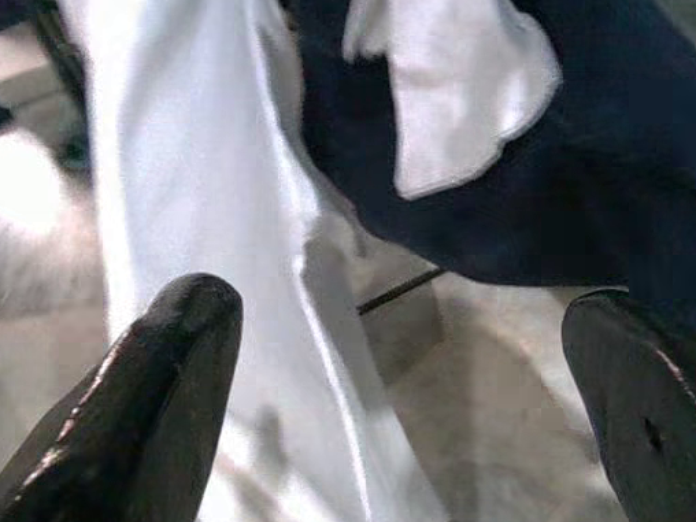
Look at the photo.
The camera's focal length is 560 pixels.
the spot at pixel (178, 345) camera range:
73mm.
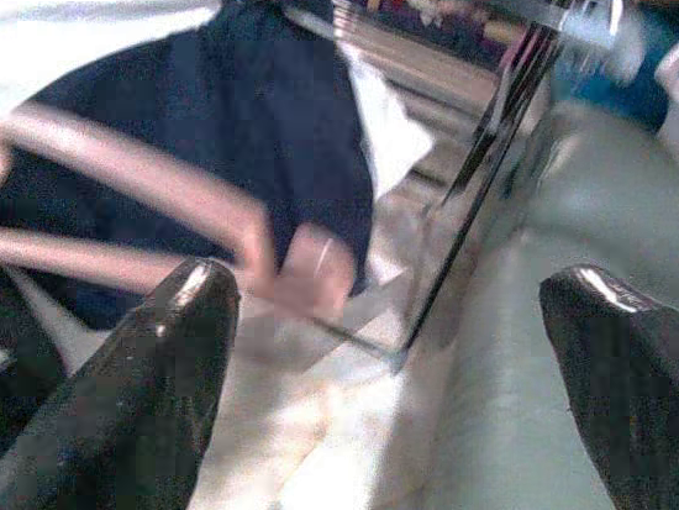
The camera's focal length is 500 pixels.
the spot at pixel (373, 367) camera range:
1093mm.
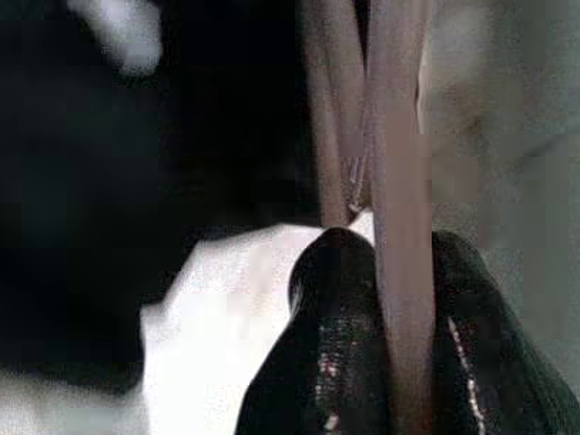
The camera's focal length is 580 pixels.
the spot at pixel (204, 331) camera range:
756mm.
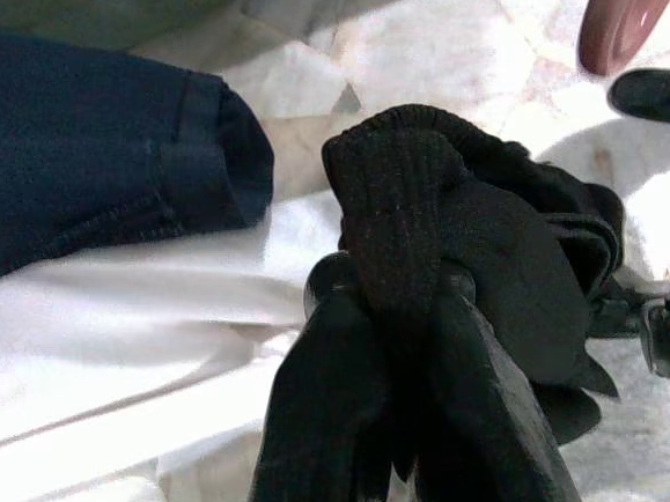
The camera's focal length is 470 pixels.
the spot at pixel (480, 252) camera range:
102mm.
